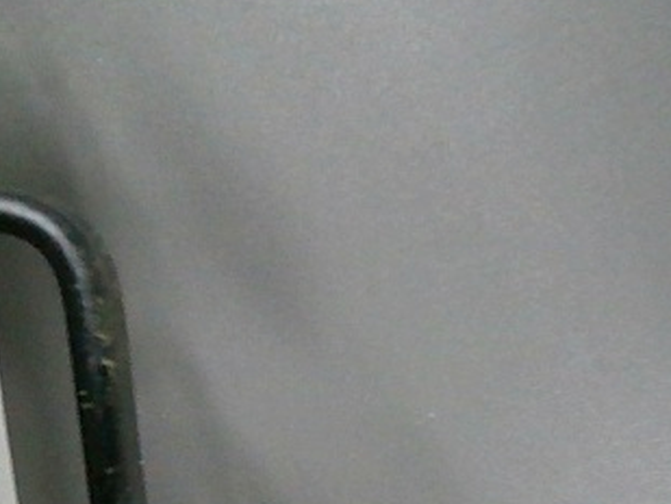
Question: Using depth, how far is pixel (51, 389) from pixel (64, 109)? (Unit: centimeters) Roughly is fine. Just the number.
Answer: 9

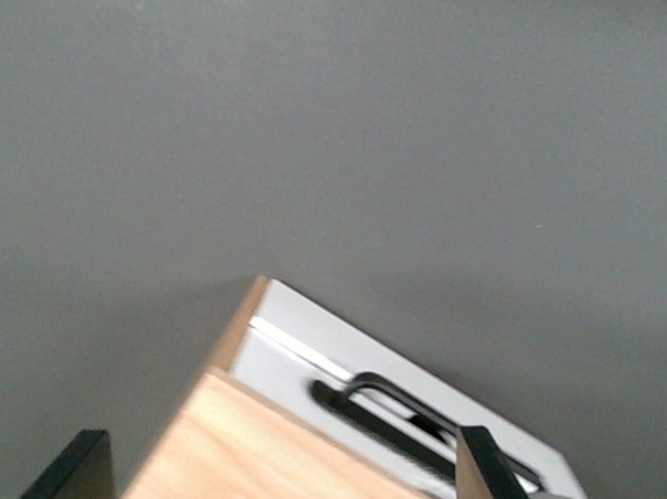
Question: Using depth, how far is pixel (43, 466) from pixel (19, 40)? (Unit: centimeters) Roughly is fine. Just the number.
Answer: 42

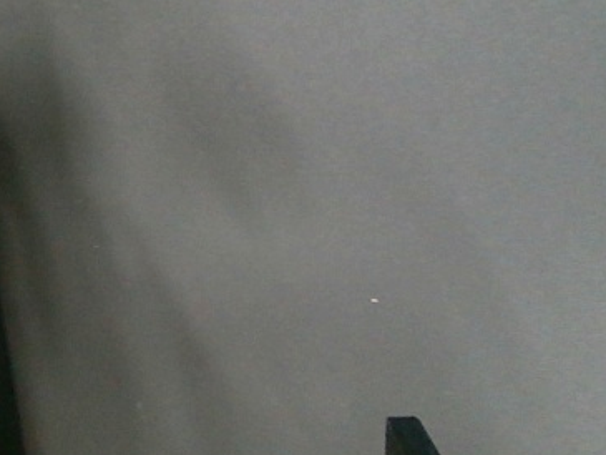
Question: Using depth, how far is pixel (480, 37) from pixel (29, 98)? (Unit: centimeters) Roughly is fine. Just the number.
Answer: 18

